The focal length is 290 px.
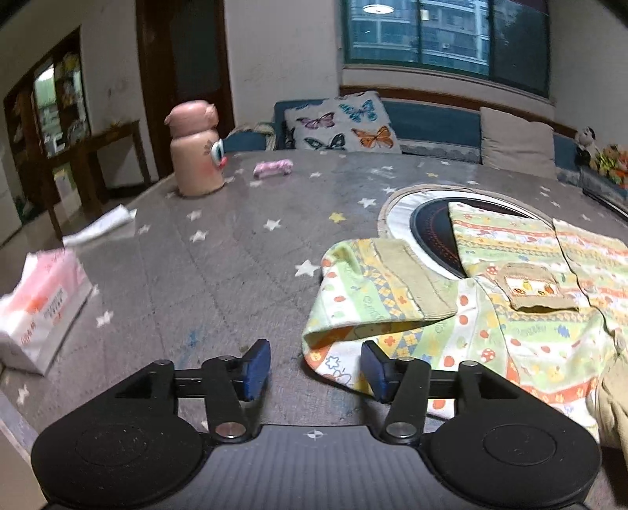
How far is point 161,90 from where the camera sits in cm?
191.7

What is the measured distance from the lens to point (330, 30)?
1.448 metres

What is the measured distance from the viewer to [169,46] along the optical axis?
174.5 centimetres

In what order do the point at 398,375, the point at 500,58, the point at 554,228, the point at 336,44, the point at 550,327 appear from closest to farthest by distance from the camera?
the point at 398,375 → the point at 550,327 → the point at 554,228 → the point at 336,44 → the point at 500,58

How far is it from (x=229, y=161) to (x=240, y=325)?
49.9 centimetres

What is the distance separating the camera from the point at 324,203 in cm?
37.8

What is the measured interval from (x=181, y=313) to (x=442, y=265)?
0.801 ft

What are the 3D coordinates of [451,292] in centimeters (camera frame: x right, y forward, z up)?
(10.9, 22.0, -1.4)

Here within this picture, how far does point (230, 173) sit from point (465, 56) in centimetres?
270.1

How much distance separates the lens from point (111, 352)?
0.616 ft

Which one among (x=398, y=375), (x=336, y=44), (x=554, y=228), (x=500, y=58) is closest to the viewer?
(x=398, y=375)

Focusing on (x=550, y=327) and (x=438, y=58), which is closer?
(x=550, y=327)

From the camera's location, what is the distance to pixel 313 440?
0.055 meters

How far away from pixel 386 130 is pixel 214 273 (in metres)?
1.597

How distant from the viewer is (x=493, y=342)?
17.8 cm

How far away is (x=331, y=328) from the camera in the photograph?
0.172 metres

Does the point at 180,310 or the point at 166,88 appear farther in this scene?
the point at 166,88

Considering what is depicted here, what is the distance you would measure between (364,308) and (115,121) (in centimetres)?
299.6

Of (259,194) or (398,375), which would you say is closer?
(398,375)

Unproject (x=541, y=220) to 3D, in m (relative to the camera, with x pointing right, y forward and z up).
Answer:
(0.352, 0.351, 0.085)

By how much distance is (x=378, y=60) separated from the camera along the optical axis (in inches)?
80.47

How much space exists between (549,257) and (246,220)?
0.380m

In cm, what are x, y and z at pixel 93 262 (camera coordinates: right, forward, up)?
(-29.0, 29.6, 1.6)
